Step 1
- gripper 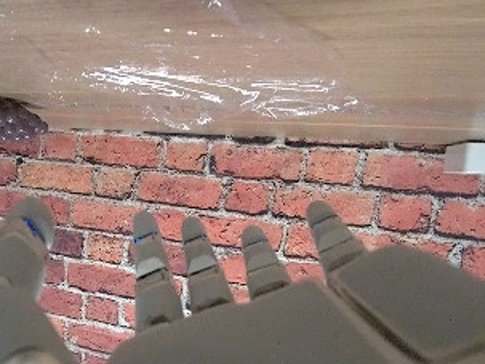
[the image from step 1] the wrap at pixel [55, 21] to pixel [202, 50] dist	10 centimetres
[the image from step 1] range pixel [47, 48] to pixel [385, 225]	65 centimetres
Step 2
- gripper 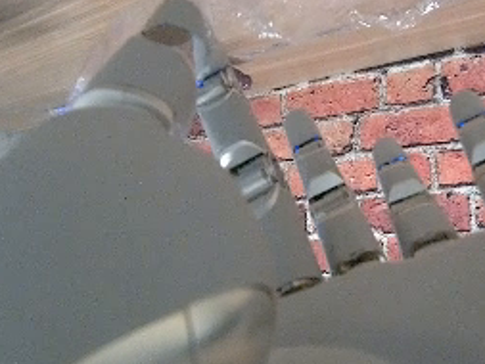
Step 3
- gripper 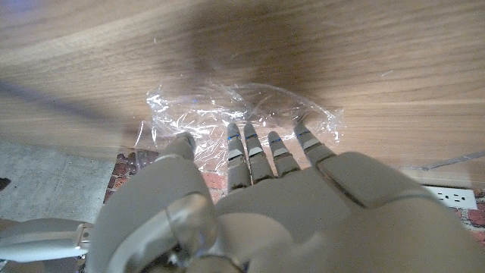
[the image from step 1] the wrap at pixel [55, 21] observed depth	22 centimetres
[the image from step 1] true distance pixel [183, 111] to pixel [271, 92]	14 centimetres
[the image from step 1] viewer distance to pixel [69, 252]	75 centimetres
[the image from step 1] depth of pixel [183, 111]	47 centimetres
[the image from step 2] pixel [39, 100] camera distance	72 centimetres
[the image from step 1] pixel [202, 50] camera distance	27 centimetres
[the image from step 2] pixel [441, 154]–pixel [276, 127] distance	32 centimetres
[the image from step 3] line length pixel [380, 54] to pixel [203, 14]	10 centimetres
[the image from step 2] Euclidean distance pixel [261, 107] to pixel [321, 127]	13 centimetres
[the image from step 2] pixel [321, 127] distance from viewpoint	79 centimetres
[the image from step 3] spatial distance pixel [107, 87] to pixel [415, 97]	26 centimetres
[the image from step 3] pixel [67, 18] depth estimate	10 centimetres
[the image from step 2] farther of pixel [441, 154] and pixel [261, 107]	pixel [261, 107]
